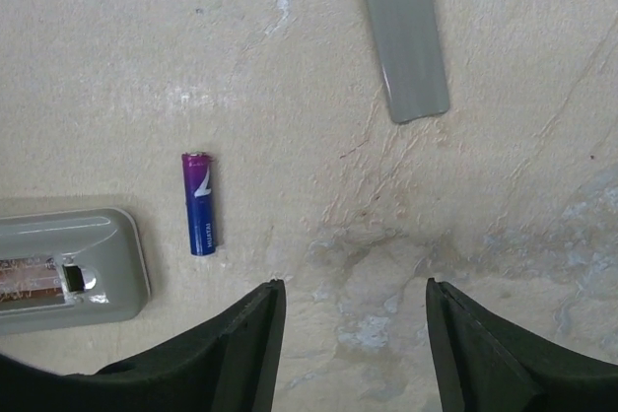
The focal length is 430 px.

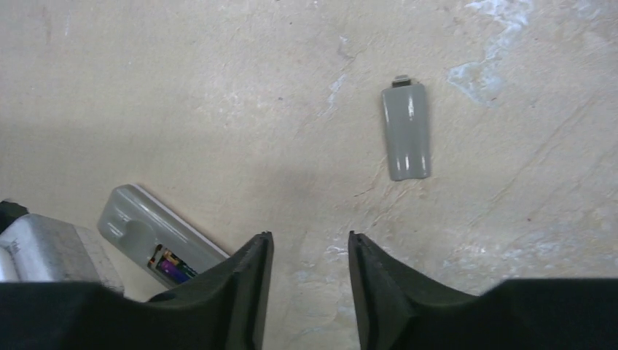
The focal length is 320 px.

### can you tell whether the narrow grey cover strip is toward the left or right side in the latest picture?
right

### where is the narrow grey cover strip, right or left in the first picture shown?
right

